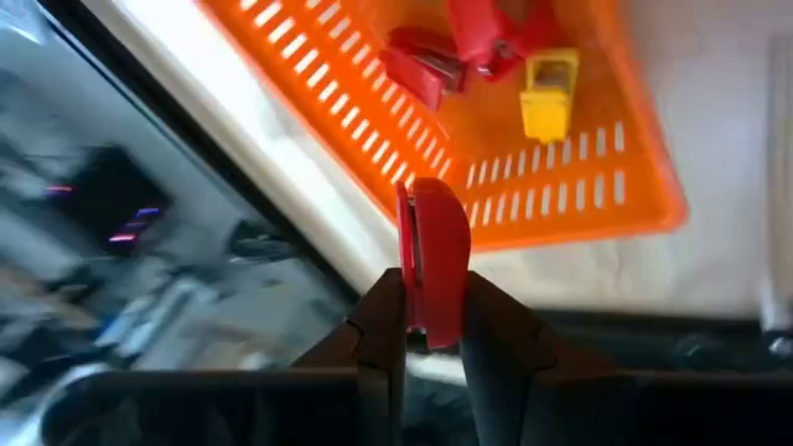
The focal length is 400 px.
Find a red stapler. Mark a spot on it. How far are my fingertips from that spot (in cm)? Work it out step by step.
Where the fingertips would meet: pixel (436, 297), depth ~ 11.0 cm
Red stapler: pixel (433, 263), depth ~ 8.9 cm
Ahead = object depth - fingertip depth = 8.9 - 11.0 = -2.1 cm
Right of the fingertips ~ -0.3 cm
Down from the fingertips ~ -1.1 cm
Distance = sqrt(ahead**2 + right**2 + down**2) = sqrt((-2.1)**2 + (-0.3)**2 + (-1.1)**2) = 2.4 cm
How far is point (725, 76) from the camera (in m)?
0.136
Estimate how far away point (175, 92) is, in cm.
27.5
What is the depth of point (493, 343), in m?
0.070
